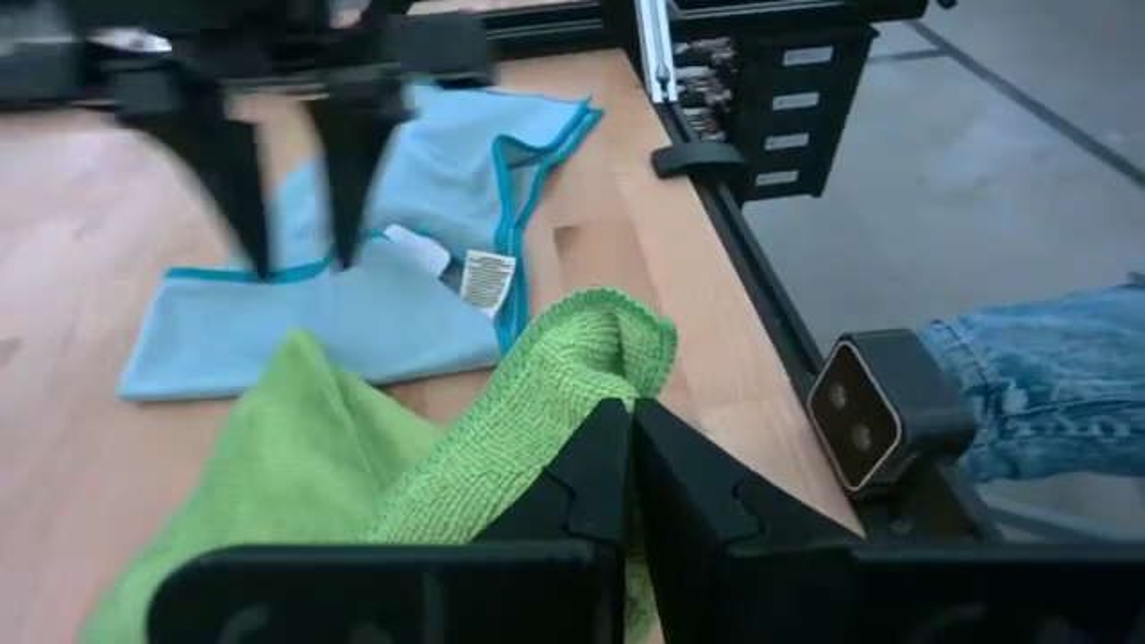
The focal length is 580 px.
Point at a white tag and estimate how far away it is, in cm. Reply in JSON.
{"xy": [487, 278], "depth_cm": 28.6}
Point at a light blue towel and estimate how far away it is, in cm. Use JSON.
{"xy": [474, 152], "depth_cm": 38.8}
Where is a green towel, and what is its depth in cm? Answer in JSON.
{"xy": [335, 471], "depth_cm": 22.9}
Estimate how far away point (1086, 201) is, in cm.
162.1
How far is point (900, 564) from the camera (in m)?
0.04
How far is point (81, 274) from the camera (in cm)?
33.3
